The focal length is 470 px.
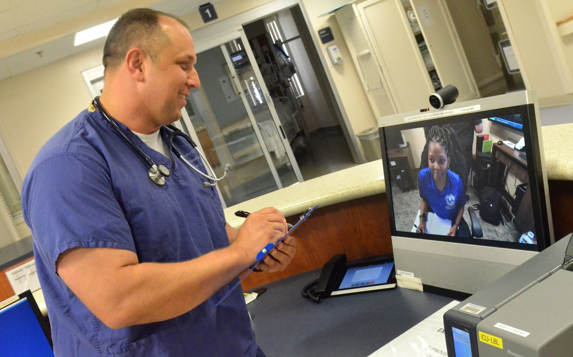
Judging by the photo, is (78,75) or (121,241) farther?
(78,75)

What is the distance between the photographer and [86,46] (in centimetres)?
556

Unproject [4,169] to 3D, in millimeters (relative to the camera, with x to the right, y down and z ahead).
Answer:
(-3532, -110, 5824)

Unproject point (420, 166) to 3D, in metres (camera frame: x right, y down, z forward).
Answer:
(0.34, -0.03, 1.17)

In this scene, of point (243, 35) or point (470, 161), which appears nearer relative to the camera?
point (470, 161)

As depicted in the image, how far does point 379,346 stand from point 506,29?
5.02 metres

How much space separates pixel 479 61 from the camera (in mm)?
6871

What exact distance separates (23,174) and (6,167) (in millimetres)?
208

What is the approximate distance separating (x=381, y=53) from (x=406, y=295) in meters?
5.14

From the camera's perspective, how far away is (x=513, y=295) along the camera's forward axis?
71cm

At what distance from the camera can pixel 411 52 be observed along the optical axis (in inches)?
221

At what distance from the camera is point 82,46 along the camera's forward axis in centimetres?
548

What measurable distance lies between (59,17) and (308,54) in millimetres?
5188

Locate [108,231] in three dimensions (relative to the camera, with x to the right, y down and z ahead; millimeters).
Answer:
(-299, 88, 781)

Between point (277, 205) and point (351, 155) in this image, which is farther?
point (351, 155)

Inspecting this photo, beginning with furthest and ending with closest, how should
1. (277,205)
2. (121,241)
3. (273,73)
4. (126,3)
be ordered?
(273,73) → (126,3) → (277,205) → (121,241)

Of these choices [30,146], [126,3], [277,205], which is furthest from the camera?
[30,146]

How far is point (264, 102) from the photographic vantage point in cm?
618

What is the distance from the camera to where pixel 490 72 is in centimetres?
690

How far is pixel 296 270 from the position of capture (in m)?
1.72

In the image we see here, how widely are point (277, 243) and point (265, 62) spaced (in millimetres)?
7652

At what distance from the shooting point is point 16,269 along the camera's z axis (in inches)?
145

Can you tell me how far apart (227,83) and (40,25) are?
224cm
